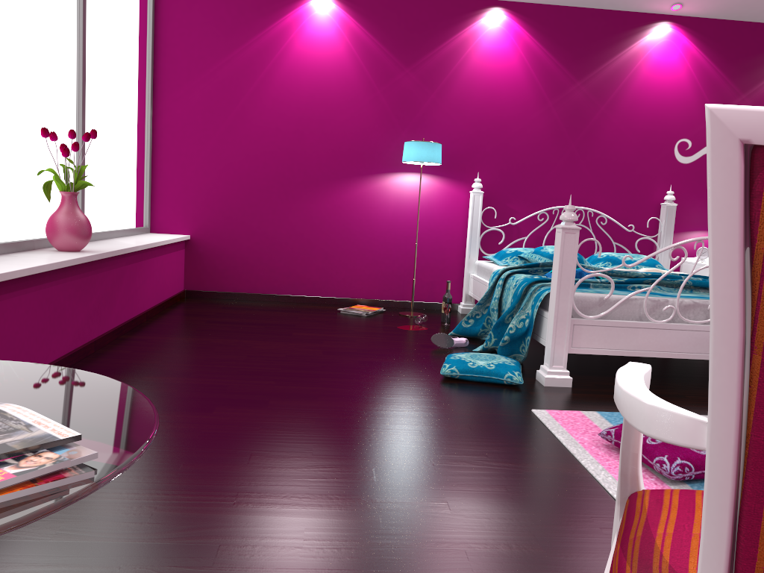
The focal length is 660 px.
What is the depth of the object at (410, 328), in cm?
459.1
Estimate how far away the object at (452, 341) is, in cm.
401.0
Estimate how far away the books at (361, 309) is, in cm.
514.2
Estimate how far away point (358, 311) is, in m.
5.143
